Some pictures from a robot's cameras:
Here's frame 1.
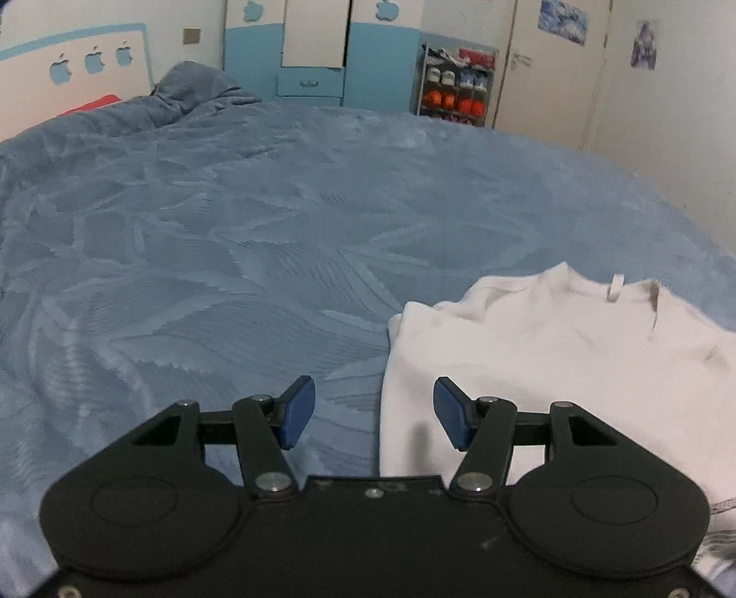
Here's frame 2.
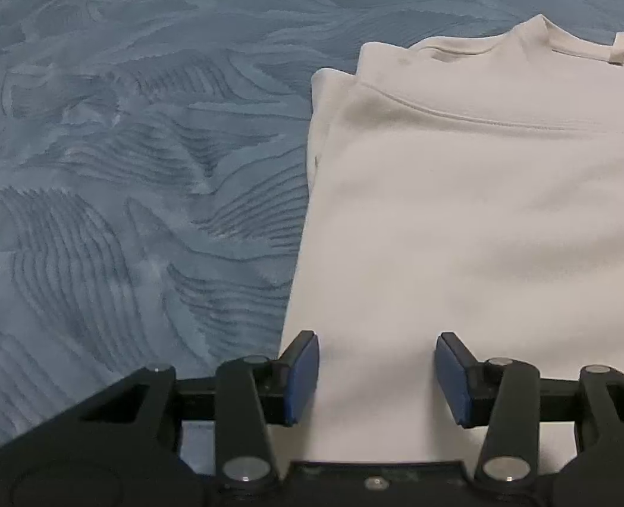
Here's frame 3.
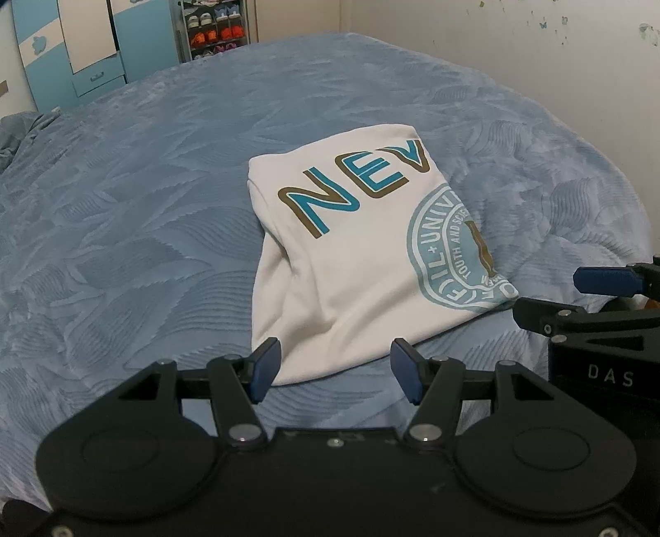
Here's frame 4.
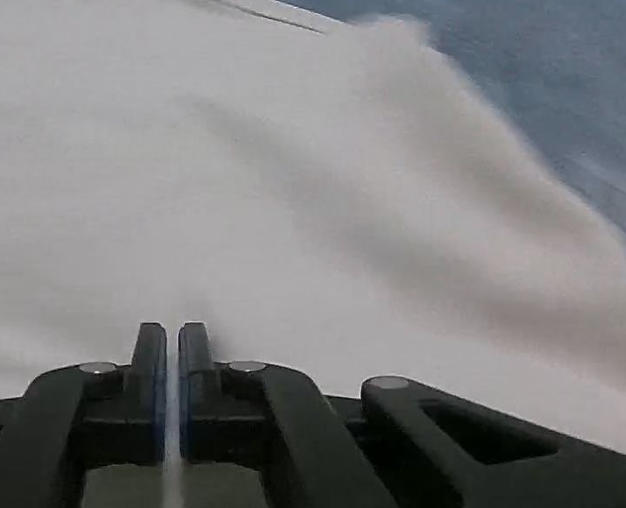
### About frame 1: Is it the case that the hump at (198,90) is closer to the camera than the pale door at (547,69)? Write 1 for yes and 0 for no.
1

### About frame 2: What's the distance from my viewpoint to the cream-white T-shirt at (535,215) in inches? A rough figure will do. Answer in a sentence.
From where the picture was taken, the cream-white T-shirt at (535,215) is about 7 in away.

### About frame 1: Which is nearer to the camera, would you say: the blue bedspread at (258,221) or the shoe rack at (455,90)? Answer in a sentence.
Between the blue bedspread at (258,221) and the shoe rack at (455,90), the one that comes first in depth is the blue bedspread.

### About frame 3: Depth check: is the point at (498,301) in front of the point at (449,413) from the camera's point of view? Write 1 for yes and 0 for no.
0

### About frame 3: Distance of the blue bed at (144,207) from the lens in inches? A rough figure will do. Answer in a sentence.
The distance between the lens and the blue bed at (144,207) is 15 in.

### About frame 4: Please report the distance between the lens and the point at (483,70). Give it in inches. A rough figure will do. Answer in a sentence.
The distance from the camera to the point at (483,70) is 13 in.

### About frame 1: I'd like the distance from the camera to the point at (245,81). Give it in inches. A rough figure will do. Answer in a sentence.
From the lens, the point at (245,81) is about 61 in away.

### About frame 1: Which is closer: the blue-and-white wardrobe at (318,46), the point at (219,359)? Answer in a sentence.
In the depth comparison of the blue-and-white wardrobe at (318,46) and the point at (219,359), the closer one is the point at (219,359).

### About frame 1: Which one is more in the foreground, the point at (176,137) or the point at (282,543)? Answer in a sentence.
In the comparison between the point at (176,137) and the point at (282,543), the closer to the camera is the point at (282,543).

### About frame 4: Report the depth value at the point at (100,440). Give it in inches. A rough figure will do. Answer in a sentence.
The range from the camera to the point at (100,440) is 3 in.

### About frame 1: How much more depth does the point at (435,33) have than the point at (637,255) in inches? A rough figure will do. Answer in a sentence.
Seen from the camera, the point at (435,33) lies further off than the point at (637,255) by about 50 in.

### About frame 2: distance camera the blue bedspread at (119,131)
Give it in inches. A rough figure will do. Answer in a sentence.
The blue bedspread at (119,131) is at a depth of 11 in.

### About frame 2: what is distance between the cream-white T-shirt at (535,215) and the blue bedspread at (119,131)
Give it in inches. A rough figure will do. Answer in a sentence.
In the real scene, the cream-white T-shirt at (535,215) and the blue bedspread at (119,131) are separated by 10 in, point to point.

